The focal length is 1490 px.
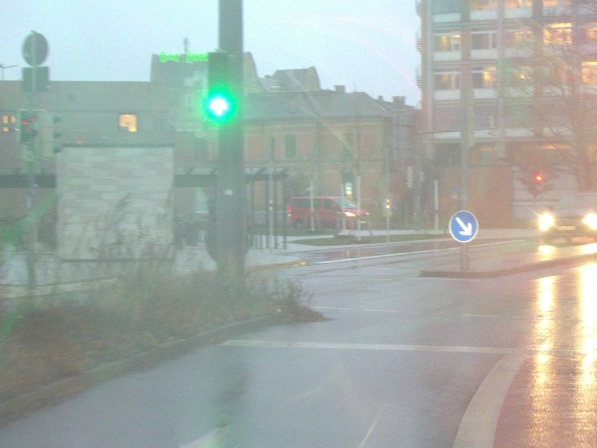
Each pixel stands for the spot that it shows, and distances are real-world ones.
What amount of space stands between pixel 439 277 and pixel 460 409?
2505 mm

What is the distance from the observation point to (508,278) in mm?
28195

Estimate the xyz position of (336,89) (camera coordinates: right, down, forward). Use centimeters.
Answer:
(73, -253, 2838)

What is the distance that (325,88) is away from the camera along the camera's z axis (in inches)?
1120

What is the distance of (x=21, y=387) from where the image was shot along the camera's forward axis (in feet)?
34.2

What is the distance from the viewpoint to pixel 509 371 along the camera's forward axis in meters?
28.0

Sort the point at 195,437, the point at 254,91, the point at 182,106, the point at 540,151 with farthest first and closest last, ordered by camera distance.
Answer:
the point at 182,106 → the point at 540,151 → the point at 254,91 → the point at 195,437

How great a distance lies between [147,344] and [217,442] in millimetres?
4380

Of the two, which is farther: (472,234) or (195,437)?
(472,234)

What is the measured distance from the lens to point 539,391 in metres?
27.9

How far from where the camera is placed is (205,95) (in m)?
18.0

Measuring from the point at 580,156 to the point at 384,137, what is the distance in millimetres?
3689

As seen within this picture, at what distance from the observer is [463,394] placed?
92.4 feet

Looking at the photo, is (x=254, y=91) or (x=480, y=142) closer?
(x=254, y=91)

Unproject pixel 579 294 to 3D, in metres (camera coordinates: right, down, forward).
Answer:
(5.26, 1.32, 27.94)

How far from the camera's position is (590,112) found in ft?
91.2

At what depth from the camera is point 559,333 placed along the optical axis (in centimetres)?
2795

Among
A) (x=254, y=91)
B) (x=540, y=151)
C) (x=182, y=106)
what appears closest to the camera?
(x=254, y=91)

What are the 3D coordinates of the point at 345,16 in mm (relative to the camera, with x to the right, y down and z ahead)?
(891, -3916, 28292)

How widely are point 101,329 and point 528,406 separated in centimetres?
1578

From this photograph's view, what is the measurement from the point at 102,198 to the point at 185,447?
2774cm

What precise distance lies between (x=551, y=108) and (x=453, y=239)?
308 cm

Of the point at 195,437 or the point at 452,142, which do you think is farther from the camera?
the point at 452,142
